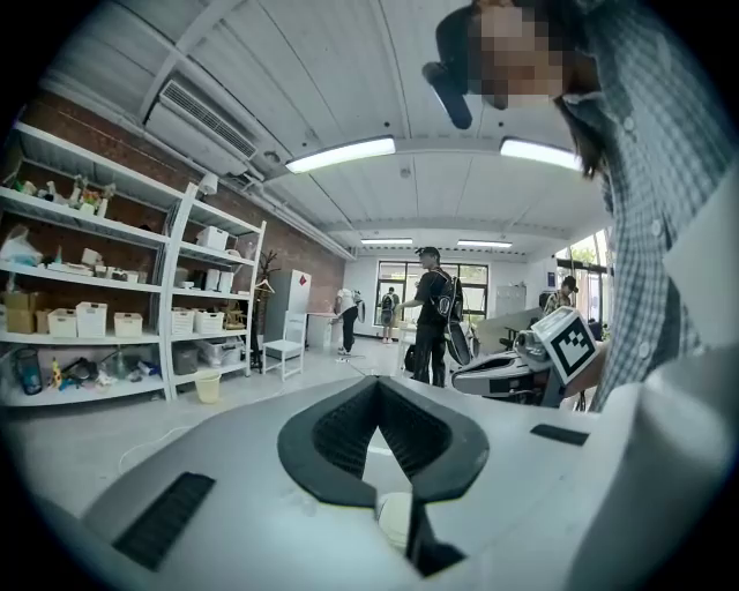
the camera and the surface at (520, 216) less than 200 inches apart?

yes

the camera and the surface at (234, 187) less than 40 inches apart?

no

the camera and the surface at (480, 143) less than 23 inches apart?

no

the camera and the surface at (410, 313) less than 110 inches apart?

no

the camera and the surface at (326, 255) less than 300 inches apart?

yes

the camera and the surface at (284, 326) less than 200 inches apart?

yes

